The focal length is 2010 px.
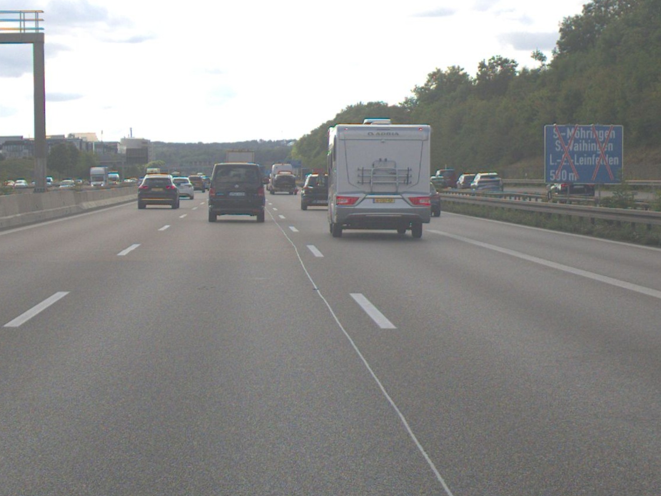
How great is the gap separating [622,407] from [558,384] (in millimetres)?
1459

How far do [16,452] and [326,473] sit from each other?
5.88 feet

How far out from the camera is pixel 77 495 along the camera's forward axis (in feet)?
31.5

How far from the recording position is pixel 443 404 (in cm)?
1345

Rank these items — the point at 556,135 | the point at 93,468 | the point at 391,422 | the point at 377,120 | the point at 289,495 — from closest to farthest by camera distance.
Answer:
1. the point at 289,495
2. the point at 93,468
3. the point at 391,422
4. the point at 377,120
5. the point at 556,135

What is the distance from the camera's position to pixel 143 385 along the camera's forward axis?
14709mm

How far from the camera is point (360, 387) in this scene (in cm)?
1447

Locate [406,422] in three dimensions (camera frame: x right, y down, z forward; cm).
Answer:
(47, 107, 1252)

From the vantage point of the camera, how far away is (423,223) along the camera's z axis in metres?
49.0

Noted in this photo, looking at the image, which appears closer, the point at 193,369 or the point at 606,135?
the point at 193,369

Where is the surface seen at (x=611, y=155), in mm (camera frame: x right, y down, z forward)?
(9706, -3198, 69824)

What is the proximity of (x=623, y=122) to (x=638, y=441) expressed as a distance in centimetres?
5891

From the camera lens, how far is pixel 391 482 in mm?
10081

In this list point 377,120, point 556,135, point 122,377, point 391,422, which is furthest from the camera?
point 556,135

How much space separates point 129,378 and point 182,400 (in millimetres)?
1419

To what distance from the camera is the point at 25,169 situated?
73.4m

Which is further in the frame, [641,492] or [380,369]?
[380,369]

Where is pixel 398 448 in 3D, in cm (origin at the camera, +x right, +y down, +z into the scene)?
(38, 112, 1141)

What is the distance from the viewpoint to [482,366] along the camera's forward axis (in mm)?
16283

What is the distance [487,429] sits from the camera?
12.1 m

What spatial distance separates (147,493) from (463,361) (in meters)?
7.26

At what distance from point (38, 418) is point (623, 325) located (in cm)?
951

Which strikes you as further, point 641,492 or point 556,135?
point 556,135
